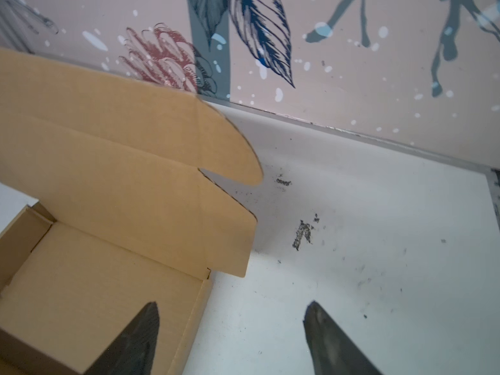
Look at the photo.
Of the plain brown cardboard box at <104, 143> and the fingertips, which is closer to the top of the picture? the plain brown cardboard box at <104, 143>
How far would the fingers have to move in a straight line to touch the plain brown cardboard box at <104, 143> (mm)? 143 millimeters
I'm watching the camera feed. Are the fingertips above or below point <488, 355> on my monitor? above
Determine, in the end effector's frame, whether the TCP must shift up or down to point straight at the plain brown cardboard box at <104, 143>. up
